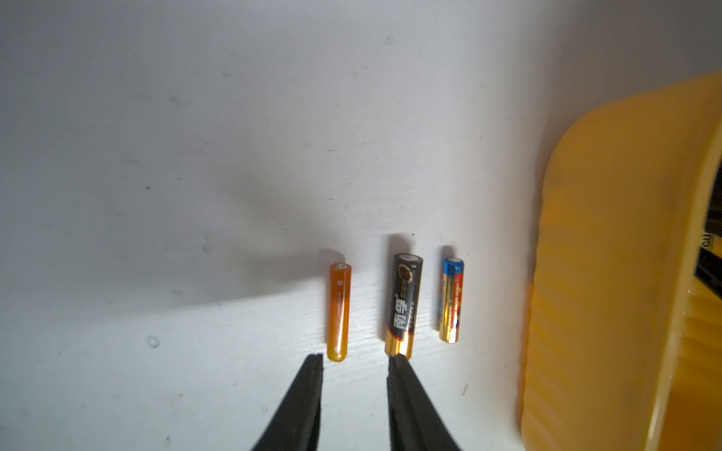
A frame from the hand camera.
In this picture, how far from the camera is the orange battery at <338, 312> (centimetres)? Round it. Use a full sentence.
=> Measured from the camera, the orange battery at <338, 312> is 12cm away.
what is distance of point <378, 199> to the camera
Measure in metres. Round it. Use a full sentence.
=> Along the camera's viewing axis, point <378, 199> is 0.12m out.
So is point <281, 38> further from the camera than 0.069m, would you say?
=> yes
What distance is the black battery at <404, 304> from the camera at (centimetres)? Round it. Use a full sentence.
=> The z-distance from the camera to the black battery at <404, 304> is 12cm.
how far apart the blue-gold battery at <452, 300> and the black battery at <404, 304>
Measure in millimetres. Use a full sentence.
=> The actual distance between the blue-gold battery at <452, 300> and the black battery at <404, 304> is close to 29mm.
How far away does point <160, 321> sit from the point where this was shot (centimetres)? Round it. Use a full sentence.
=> The z-distance from the camera to point <160, 321> is 11cm.
